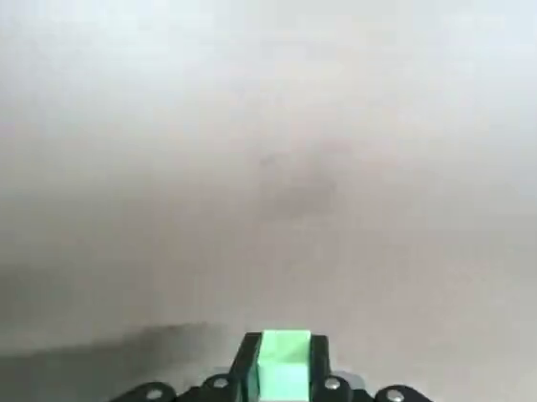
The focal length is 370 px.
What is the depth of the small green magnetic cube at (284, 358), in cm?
14.3
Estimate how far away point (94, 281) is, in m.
0.193
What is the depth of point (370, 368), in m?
0.242
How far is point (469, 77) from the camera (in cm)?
20.4
